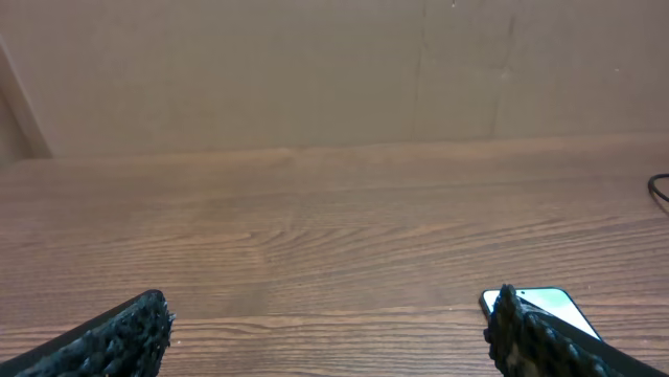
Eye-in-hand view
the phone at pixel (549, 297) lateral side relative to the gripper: right
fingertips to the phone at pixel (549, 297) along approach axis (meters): 0.151
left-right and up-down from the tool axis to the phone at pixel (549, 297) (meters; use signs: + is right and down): [0.186, 0.140]
